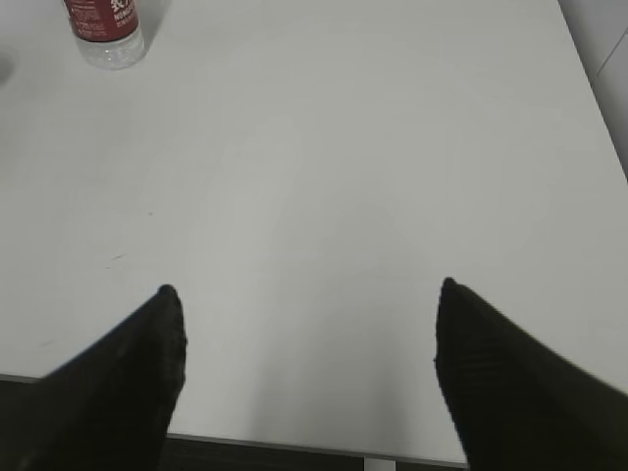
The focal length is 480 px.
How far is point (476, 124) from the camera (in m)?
0.481
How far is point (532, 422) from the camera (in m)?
0.075
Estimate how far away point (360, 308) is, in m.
0.356
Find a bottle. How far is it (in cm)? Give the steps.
Position in the image: (105, 25)
Opposite edges: (76, 38), (138, 23)
Apparent size = sqrt((138 - 76)^2 + (38 - 23)^2) = 64 px
Actual size ≈ 6.0 cm
Depth = focal length * actual size / apparent size = 480 * 6.0 / 64 = 45.0 cm
